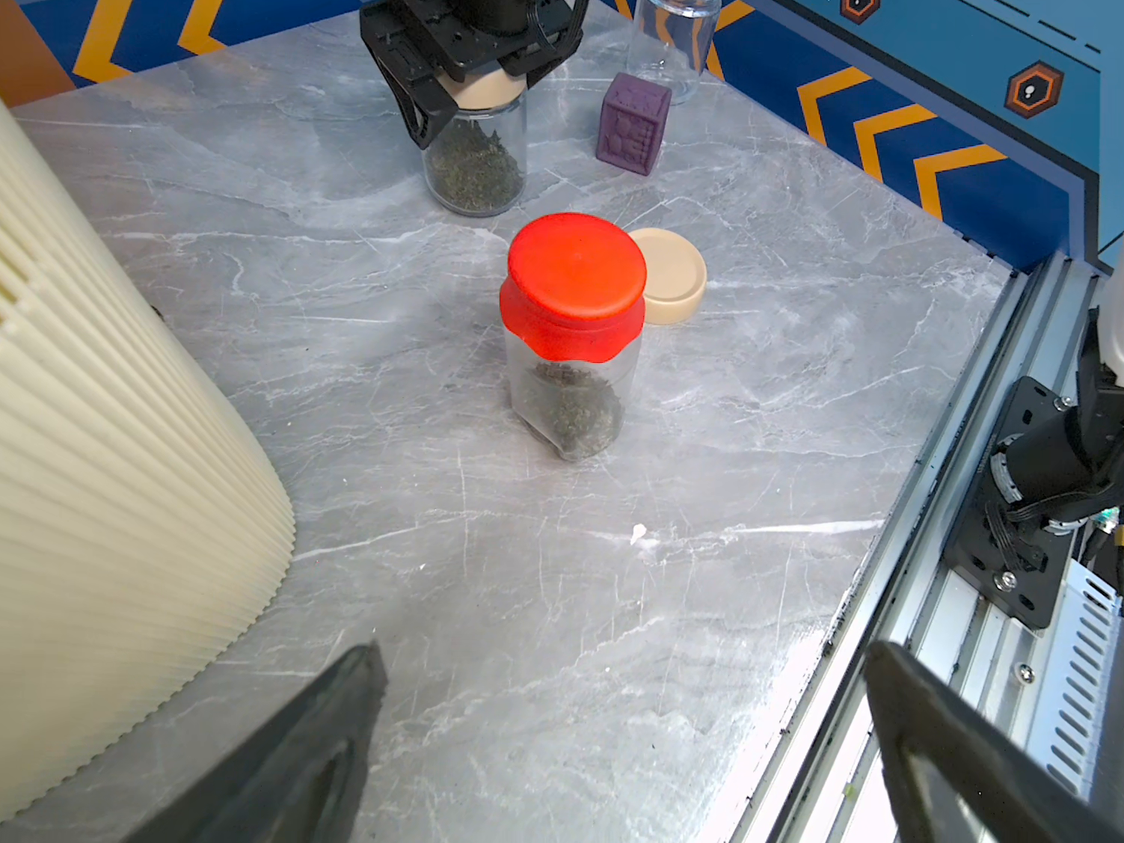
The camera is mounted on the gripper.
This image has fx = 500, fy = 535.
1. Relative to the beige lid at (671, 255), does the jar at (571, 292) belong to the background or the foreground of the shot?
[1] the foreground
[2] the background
[1]
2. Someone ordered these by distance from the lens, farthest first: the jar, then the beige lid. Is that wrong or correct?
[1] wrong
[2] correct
[1]
